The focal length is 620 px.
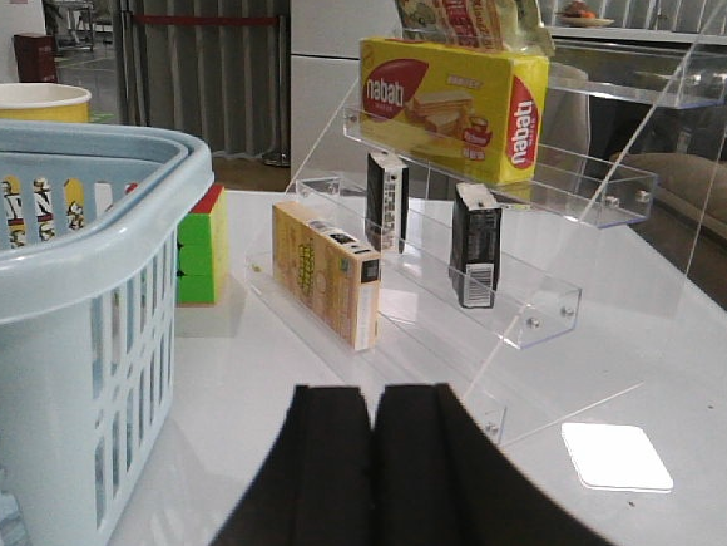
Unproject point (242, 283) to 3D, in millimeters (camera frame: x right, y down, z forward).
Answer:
(-122, 10, 620)

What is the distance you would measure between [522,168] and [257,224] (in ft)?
1.304

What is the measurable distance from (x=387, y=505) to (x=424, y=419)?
0.072ft

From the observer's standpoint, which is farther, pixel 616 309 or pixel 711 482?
pixel 616 309

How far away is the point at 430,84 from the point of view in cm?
49.6

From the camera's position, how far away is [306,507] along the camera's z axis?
83mm

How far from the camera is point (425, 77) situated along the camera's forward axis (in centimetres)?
49.8

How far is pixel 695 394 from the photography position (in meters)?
0.486

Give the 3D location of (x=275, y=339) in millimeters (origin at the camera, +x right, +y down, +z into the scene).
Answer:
(-75, 57, 527)

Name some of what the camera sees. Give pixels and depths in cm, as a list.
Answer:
- tan box (326,271): 51.4 cm
- colour cube (201,247): 54.7 cm
- yellow nabati box (453,97): 47.6 cm

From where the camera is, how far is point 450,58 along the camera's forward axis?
0.470m

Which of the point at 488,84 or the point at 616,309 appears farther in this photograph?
the point at 616,309

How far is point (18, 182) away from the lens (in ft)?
1.291

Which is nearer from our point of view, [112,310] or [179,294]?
[112,310]

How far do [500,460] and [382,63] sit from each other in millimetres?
500

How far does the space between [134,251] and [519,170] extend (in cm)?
31.4

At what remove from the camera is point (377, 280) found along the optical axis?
48.7cm

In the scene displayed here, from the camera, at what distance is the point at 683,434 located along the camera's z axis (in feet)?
1.440
